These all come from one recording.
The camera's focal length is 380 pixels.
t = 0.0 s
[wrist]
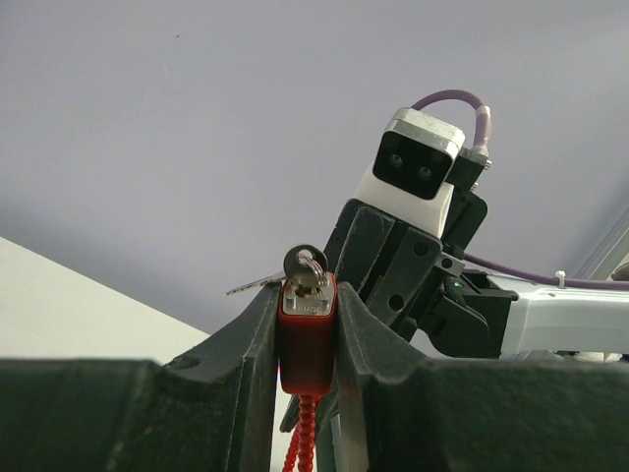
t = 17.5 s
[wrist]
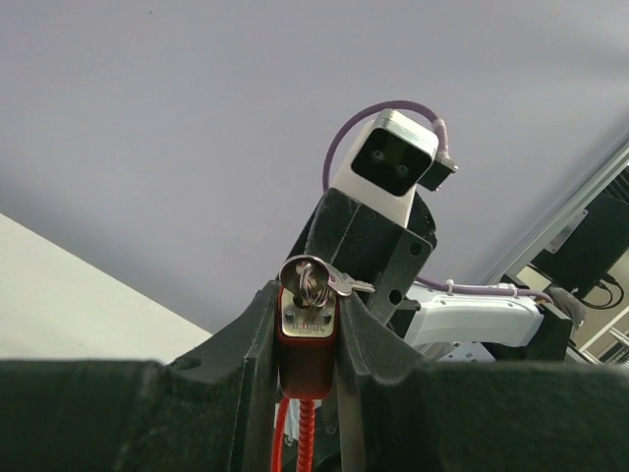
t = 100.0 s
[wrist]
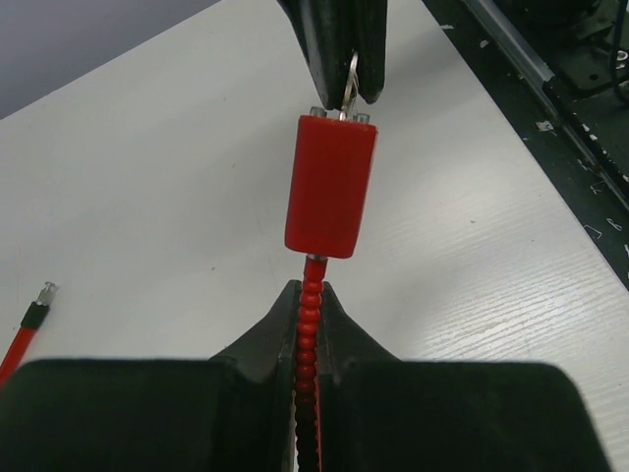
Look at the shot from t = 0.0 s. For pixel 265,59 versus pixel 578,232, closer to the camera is pixel 265,59.
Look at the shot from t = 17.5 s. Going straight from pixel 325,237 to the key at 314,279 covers 10.3 cm.
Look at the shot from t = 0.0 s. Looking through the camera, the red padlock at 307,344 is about 11.7 cm away.
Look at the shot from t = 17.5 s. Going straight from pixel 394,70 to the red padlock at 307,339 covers 61.5 cm.
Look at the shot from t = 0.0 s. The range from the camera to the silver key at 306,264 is 11.9 cm.
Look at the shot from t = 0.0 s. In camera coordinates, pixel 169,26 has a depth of 53.5 cm.
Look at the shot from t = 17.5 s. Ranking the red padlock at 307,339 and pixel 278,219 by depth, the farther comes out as pixel 278,219.
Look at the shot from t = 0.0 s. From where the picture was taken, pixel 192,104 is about 56.8 cm away.
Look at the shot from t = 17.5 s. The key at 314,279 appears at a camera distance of 11.7 cm.
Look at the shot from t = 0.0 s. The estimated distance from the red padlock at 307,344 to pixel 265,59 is 53.0 cm.
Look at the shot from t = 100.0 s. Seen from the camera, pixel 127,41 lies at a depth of 56.2 cm.
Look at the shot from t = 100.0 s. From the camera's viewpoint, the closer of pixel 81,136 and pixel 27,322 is pixel 27,322.
